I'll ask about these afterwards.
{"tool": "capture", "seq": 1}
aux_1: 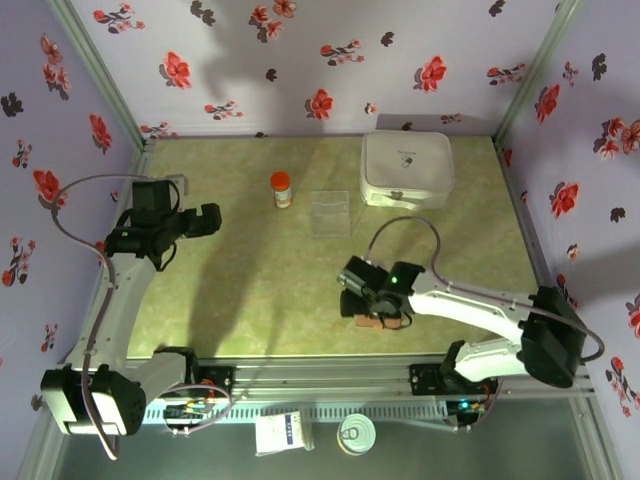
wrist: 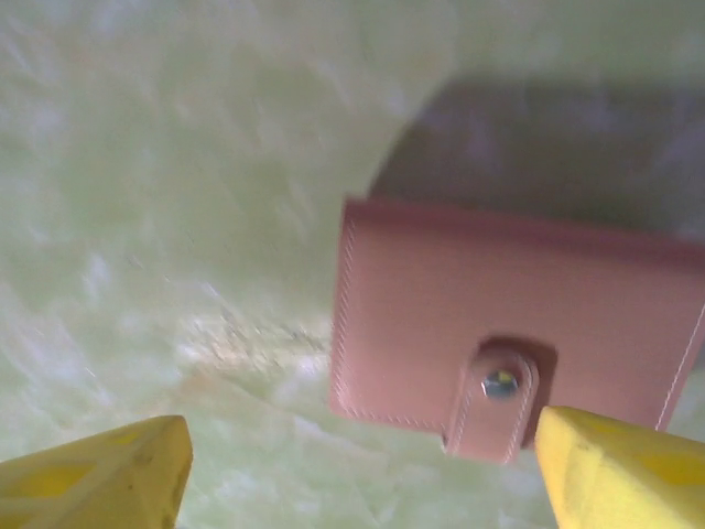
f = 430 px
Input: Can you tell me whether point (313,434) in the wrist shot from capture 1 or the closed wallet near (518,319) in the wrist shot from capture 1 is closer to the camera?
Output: It's the closed wallet near (518,319) in the wrist shot from capture 1.
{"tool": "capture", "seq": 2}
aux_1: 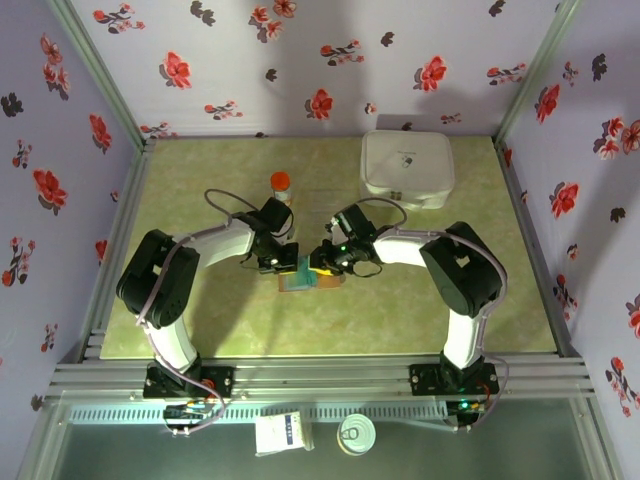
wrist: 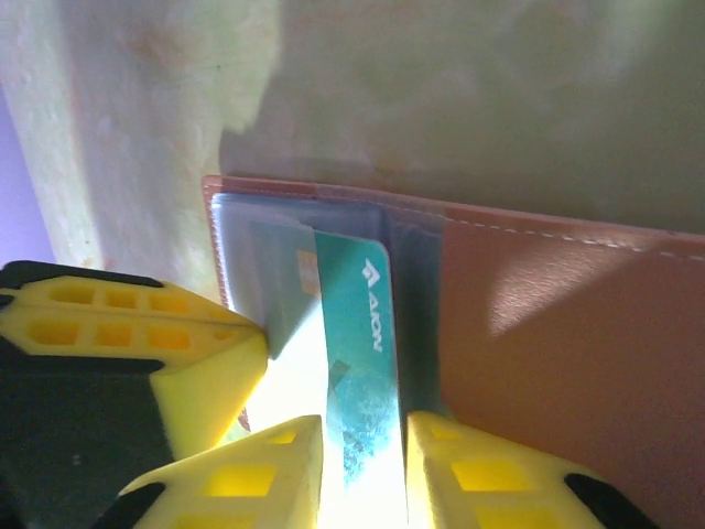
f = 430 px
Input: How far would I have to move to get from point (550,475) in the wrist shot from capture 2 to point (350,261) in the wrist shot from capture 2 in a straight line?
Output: 2.1 inches or so.
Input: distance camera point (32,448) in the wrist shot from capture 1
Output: 7.1 inches from the camera.
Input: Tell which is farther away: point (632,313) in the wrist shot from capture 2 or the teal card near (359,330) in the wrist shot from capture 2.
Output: Looks like the teal card near (359,330) in the wrist shot from capture 2.
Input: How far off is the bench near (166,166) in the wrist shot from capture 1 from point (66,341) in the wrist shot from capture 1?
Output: About 3.3 inches, straight-line.
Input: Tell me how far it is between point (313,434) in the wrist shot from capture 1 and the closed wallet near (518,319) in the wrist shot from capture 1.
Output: Roughly 3.5 inches.
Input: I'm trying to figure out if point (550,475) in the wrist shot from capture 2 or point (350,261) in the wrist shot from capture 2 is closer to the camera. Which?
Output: It looks like point (550,475) in the wrist shot from capture 2 is nearer.
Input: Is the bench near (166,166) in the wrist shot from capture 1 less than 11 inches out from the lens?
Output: Yep
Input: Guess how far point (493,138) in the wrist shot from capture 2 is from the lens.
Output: Approximately 2.9 inches.
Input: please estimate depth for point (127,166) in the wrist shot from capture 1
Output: The camera is 6.0 inches from point (127,166) in the wrist shot from capture 1.
